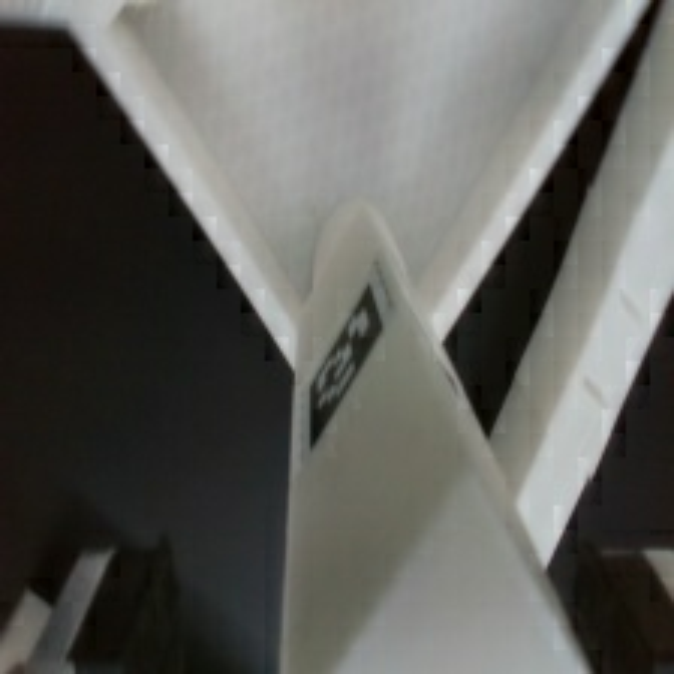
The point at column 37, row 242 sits 18.3 centimetres from the camera.
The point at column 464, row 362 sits 20.1 centimetres from the camera.
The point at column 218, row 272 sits 18.8 centimetres from the camera.
